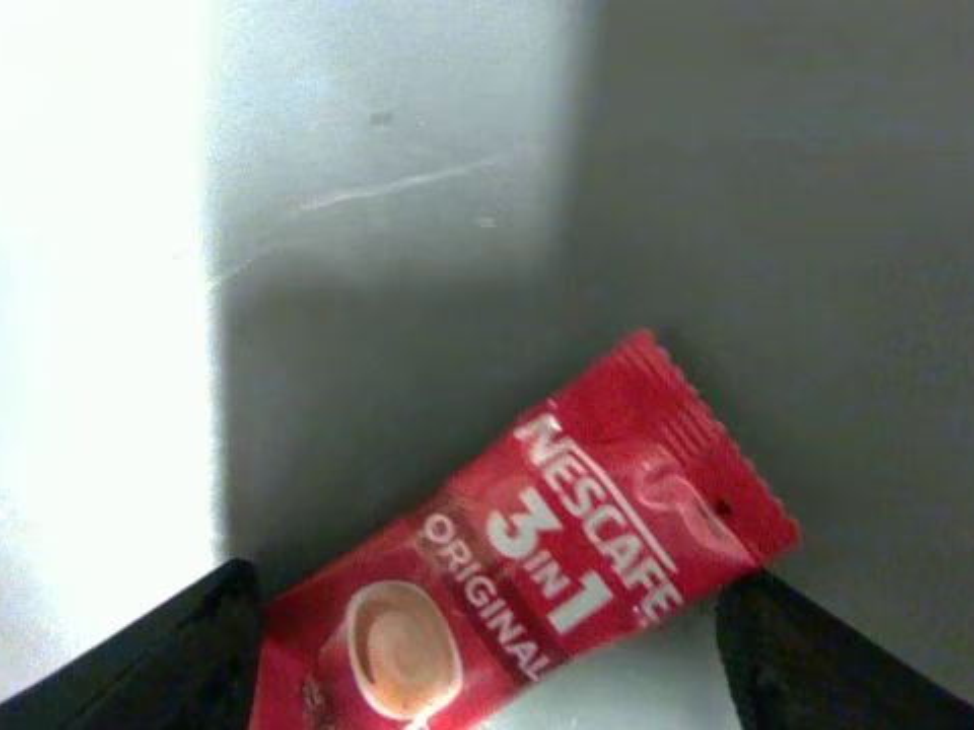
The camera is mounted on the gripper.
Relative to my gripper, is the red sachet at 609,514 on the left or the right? Looks like right.
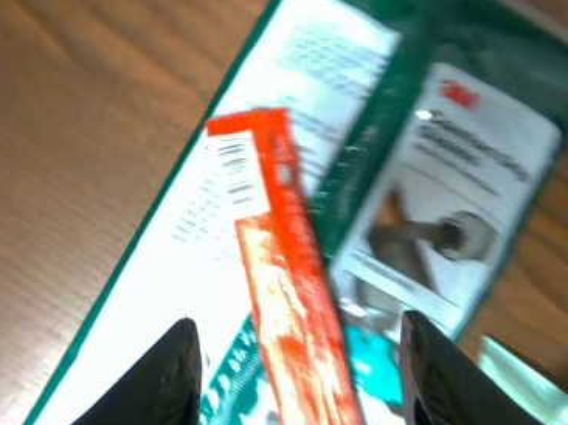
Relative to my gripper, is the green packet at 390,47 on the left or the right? Looks like right.
